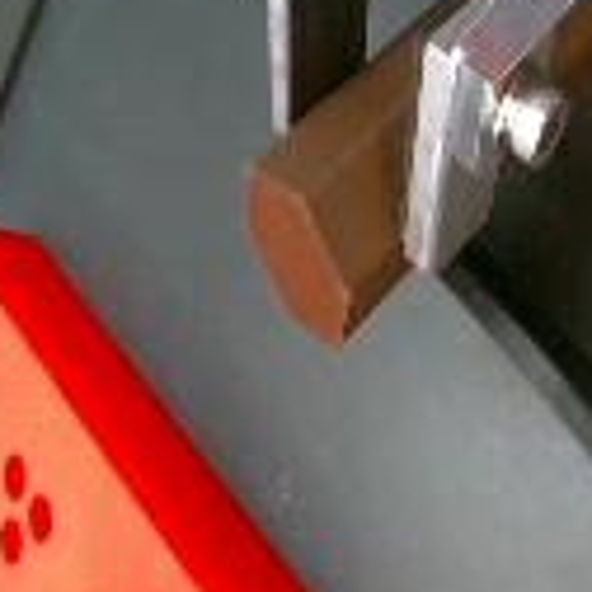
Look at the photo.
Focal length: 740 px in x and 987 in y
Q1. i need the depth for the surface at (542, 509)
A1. About 238 millimetres from the camera.

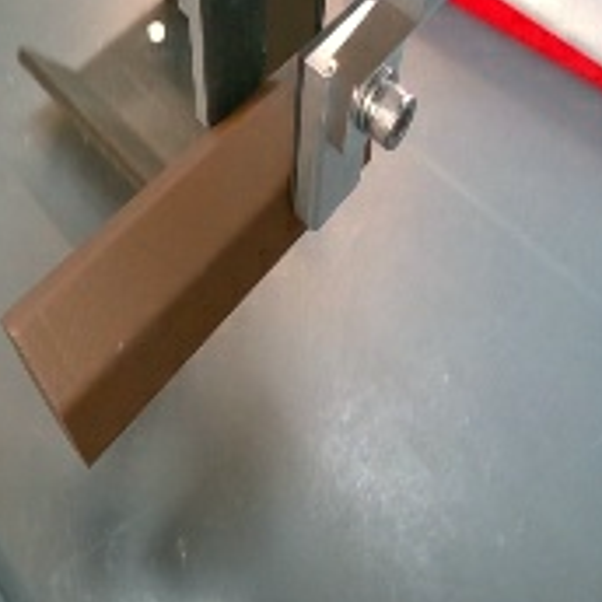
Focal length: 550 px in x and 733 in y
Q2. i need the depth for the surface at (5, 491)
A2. About 218 millimetres from the camera.

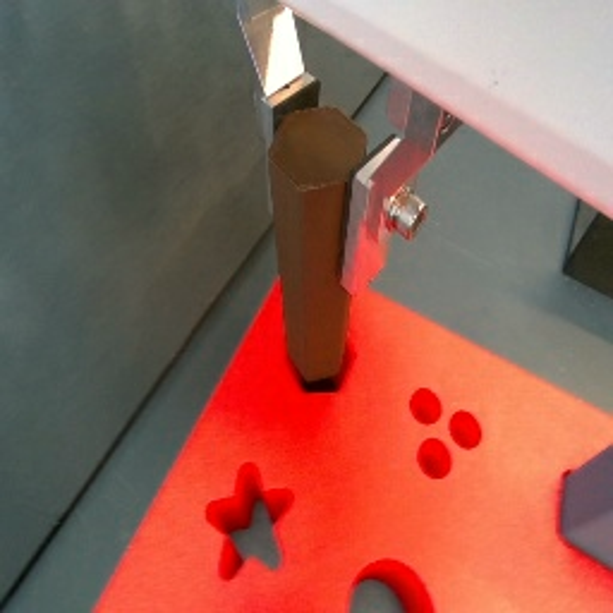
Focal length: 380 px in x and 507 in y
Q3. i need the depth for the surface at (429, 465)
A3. About 188 millimetres from the camera.

